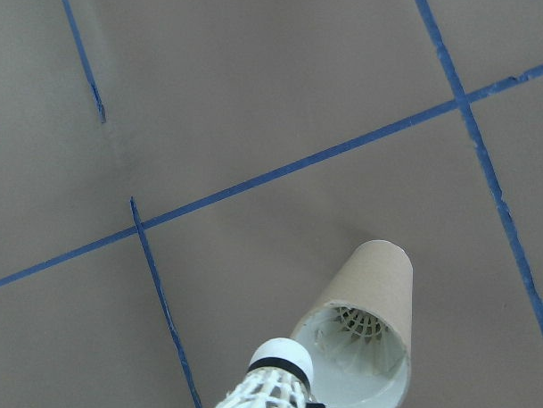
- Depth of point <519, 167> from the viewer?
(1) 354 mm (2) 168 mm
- 1
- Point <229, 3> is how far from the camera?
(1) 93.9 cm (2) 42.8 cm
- 2
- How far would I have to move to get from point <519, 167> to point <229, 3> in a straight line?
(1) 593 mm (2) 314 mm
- 2
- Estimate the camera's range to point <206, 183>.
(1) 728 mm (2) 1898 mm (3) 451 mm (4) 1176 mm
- 3
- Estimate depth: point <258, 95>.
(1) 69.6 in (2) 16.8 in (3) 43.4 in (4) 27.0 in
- 2
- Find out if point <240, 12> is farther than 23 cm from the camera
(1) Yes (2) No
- 1
